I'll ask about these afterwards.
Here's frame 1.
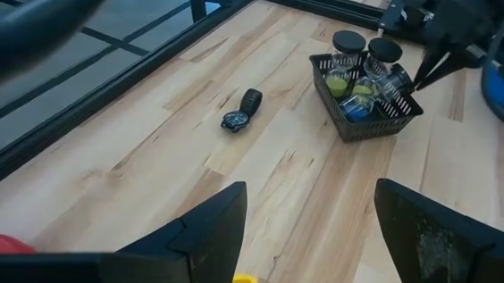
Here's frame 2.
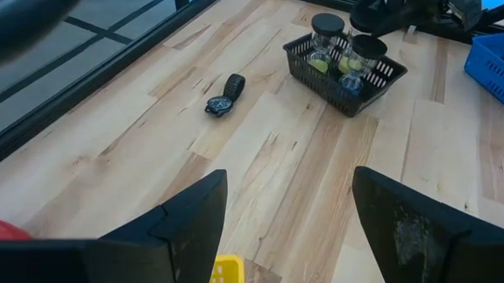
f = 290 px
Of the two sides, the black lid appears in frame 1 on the right.
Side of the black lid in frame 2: right.
